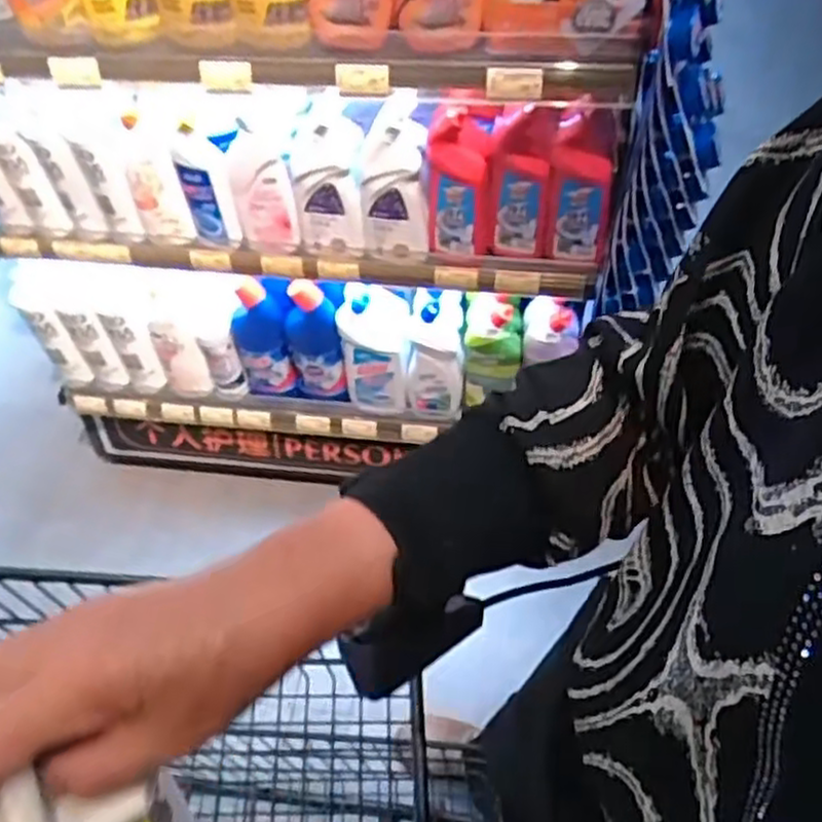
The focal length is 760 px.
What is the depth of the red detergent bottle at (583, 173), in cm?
105.3
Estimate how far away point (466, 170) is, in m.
1.032
